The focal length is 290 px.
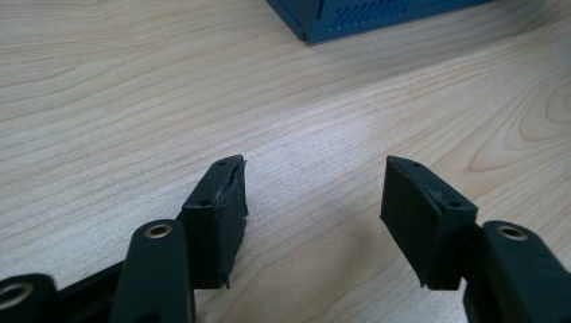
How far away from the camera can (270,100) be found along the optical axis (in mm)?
141

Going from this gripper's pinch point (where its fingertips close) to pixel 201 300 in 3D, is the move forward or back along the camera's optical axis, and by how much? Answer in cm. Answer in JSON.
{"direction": "back", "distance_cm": 2.2}

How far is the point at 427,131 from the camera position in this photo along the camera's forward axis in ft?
0.482

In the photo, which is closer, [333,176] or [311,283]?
[311,283]

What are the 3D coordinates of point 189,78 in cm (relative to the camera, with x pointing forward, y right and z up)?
(14.1, -4.7, 4.0)

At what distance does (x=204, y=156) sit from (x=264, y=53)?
0.073 metres

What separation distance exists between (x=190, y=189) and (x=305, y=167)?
0.047m

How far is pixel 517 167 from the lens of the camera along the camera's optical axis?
14.3 centimetres

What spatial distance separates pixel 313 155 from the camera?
12.8 cm

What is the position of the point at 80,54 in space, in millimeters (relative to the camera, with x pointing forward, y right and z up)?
(138, -98, 51)

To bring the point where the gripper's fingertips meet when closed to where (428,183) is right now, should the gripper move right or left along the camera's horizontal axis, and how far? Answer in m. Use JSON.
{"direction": "right", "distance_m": 0.028}

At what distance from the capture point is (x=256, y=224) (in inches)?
4.25

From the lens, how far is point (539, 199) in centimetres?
13.4

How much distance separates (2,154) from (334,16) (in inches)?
6.35

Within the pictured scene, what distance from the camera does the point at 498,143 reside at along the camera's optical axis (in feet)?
0.493

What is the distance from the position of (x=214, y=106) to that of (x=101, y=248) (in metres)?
0.072

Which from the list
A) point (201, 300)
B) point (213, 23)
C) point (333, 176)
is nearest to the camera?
point (201, 300)

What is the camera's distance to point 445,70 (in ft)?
0.578

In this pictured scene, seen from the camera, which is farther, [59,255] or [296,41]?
[296,41]

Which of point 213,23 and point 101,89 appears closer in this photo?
point 101,89

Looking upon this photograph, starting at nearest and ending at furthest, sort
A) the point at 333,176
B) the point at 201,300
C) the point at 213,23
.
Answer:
the point at 201,300
the point at 333,176
the point at 213,23

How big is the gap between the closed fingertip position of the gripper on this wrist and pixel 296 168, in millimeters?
12

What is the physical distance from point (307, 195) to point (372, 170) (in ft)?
0.108

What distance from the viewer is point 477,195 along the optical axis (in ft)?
0.427

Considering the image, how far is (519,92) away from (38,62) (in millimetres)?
258

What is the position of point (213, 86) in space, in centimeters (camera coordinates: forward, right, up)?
(14.0, -3.5, 3.6)

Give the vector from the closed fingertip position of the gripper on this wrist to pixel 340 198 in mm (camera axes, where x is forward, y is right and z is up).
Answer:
(5, 13, -7)
